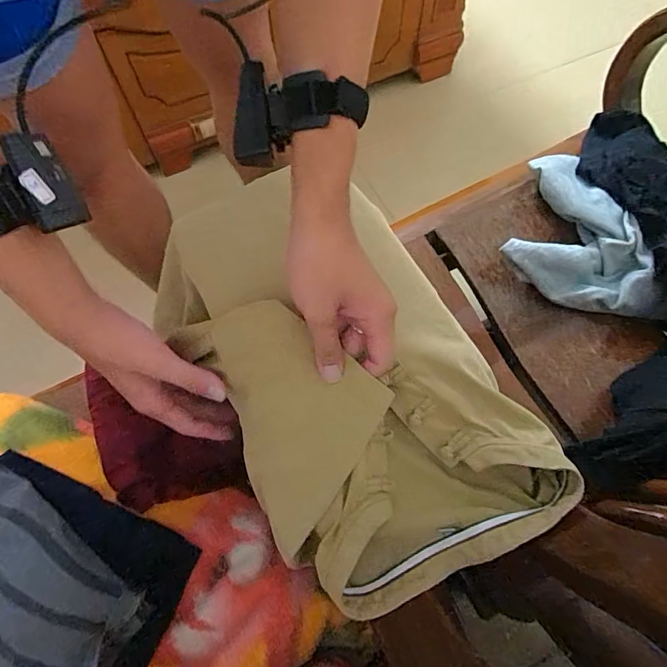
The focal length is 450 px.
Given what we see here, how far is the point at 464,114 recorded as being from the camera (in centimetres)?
189.4

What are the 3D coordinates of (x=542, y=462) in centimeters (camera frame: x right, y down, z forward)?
(17.2, 10.6, 37.3)

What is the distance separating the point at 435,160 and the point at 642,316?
4.486 ft

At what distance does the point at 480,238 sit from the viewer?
73.8cm

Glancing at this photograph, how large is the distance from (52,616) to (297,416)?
0.29 meters

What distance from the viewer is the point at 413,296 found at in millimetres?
429

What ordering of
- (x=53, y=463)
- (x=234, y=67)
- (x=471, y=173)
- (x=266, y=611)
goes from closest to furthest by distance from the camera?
(x=266, y=611)
(x=53, y=463)
(x=234, y=67)
(x=471, y=173)

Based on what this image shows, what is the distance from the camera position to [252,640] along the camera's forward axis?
0.42 m

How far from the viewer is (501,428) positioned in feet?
1.29

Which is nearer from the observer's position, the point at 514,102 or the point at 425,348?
the point at 425,348

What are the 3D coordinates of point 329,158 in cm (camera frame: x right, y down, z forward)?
(-0.3, -12.4, 32.0)

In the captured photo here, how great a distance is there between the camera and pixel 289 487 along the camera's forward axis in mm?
386

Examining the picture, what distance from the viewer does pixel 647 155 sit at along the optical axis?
728 mm

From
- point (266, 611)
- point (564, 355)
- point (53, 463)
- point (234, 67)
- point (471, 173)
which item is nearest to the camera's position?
point (266, 611)

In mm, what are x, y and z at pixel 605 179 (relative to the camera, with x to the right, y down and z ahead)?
(433, -245, 717)

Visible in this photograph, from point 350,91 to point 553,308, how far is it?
0.54 metres

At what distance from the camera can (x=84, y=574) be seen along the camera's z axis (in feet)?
1.38

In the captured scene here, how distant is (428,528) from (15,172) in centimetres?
42.4

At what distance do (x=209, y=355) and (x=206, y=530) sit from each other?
25.5 cm

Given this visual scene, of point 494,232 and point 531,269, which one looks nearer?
point 531,269

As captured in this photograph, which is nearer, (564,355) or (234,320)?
(234,320)

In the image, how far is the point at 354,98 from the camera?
311 mm

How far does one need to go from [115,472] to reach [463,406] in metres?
0.40
